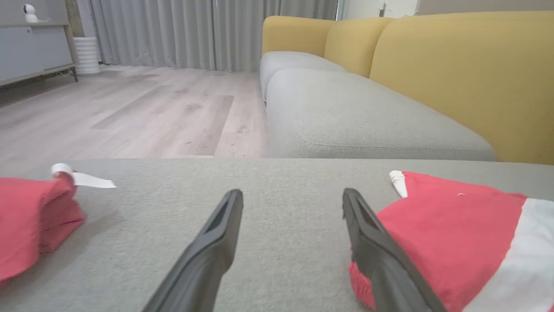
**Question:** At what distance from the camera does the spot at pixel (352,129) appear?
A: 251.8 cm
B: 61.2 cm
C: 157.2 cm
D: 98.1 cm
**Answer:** B

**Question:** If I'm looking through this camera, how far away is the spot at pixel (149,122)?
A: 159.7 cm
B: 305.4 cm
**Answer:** A

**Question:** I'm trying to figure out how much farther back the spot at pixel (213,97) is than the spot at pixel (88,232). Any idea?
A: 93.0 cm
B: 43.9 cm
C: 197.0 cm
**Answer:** C

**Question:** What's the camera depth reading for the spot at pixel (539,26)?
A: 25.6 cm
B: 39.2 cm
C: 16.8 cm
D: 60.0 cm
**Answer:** D

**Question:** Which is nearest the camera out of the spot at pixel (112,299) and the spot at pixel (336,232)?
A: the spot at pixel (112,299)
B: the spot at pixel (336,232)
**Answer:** A

